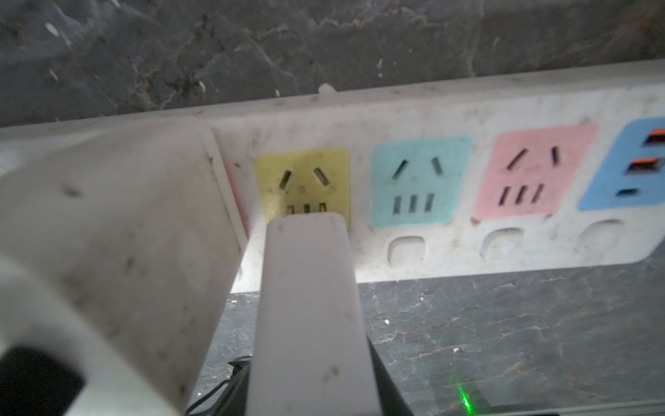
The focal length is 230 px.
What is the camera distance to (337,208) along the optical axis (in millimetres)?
91

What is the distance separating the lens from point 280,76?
94mm

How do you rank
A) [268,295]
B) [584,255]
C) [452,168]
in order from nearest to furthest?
1. [268,295]
2. [452,168]
3. [584,255]

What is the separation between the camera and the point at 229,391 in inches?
2.60

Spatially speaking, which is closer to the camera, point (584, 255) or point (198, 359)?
point (198, 359)

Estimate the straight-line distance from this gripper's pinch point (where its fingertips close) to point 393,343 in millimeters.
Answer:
133

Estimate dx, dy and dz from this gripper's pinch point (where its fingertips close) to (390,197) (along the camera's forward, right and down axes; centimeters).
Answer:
(-0.6, 2.6, -5.5)

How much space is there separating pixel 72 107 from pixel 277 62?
8.8 cm

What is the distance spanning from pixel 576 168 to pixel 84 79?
0.190 meters

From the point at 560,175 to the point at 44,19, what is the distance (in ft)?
0.636

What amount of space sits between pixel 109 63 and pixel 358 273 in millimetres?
130

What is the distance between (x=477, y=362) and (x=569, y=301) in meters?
0.092

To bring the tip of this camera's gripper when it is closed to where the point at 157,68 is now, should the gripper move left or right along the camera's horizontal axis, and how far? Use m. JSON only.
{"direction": "left", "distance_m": 0.065}

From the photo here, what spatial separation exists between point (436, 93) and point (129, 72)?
11.7 centimetres

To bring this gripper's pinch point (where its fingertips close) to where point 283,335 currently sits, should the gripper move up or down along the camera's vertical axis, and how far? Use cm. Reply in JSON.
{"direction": "up", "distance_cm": 2.1}

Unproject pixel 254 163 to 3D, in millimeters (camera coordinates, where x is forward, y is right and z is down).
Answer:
(82, -23, -15)

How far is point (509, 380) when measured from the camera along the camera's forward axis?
240 mm

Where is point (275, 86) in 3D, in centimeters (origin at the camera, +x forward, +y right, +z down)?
(9.5, -1.8, -4.7)

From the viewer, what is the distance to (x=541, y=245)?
0.342 feet

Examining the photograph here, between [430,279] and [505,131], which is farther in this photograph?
[430,279]

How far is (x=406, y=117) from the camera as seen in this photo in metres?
0.077

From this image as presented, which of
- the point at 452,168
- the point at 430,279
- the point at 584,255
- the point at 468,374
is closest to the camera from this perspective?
the point at 452,168

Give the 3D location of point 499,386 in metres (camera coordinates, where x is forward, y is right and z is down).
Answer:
(0.246, 0.190, 0.176)

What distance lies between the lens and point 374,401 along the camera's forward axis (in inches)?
1.96

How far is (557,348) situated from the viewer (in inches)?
8.22

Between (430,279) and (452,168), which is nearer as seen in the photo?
(452,168)

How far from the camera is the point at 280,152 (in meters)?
0.081
